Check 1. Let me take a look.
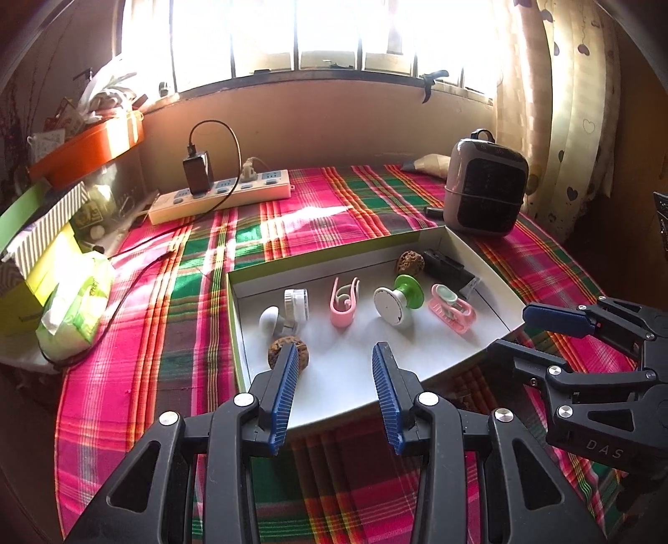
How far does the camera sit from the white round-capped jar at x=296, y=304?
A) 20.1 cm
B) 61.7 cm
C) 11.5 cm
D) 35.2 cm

A)

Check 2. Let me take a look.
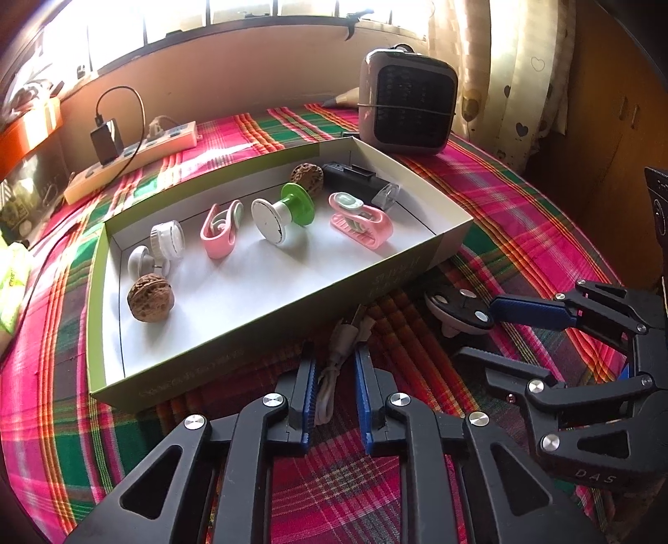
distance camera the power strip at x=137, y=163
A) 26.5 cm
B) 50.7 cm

A)

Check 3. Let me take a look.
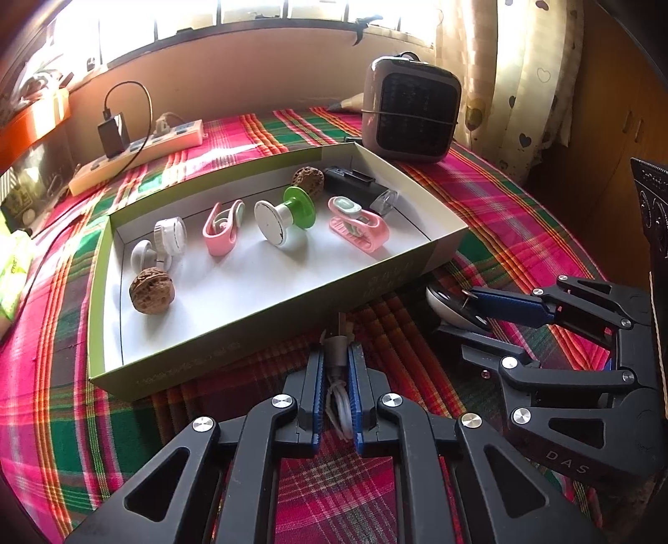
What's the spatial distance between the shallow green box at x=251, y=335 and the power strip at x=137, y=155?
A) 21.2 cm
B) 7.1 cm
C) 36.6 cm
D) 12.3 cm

C)

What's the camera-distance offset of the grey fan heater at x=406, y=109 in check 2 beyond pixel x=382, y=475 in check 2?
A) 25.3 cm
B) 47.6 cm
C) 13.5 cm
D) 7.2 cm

C)

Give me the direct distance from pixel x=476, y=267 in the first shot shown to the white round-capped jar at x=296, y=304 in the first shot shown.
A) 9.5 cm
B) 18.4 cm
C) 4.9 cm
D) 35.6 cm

B)

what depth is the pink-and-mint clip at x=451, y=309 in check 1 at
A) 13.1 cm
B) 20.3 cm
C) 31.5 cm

B)

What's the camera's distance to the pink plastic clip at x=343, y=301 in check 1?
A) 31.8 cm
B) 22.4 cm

B)

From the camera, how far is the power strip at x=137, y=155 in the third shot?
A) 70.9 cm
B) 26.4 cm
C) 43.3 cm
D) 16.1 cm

B)

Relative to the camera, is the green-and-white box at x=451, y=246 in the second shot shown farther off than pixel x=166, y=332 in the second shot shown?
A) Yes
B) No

A)

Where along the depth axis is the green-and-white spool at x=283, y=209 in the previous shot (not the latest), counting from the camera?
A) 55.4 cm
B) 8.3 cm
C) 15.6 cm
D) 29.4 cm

C)

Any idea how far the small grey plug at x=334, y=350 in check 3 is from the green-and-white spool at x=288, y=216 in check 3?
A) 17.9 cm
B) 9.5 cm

B)

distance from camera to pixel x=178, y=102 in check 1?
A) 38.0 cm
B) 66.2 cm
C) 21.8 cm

A)

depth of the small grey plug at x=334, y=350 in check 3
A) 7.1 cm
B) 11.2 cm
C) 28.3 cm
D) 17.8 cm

B)

